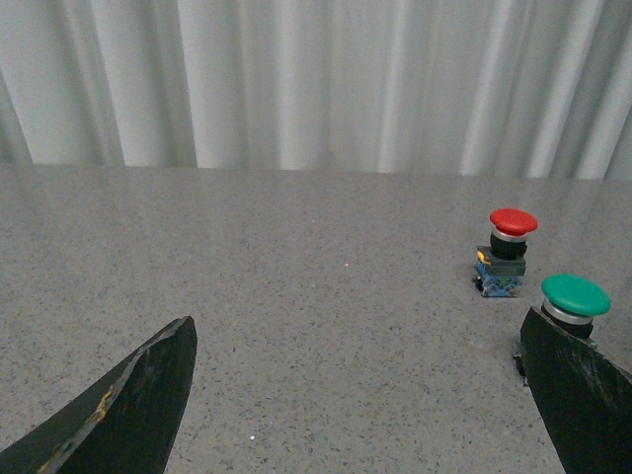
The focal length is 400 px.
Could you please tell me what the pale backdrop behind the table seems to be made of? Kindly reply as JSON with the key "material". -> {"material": "fabric"}
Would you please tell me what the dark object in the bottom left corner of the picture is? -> A gripper finger
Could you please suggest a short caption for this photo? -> Two push buttons on a speckled tabletop
Let me know the depth of pixel (561, 280). I need it in millimetres. Answer in JSON. -> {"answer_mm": 258}
Tell me the distance from the camera to the green button seen at (573, 295). I need it in millimetres. Answer in JSON. -> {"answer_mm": 245}
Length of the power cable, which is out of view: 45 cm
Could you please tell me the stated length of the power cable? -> 45 cm
Which has more distance from the camera: the red button seen at (506, 253) or pixel (472, 249)? Answer in JSON. -> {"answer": "pixel (472, 249)"}
